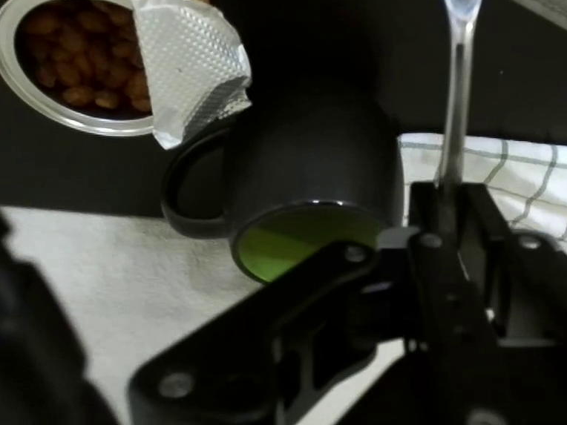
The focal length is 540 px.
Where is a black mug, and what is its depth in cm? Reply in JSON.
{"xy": [312, 166], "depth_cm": 26.4}
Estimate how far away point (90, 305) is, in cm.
38.5
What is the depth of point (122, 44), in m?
0.27
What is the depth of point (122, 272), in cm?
40.5
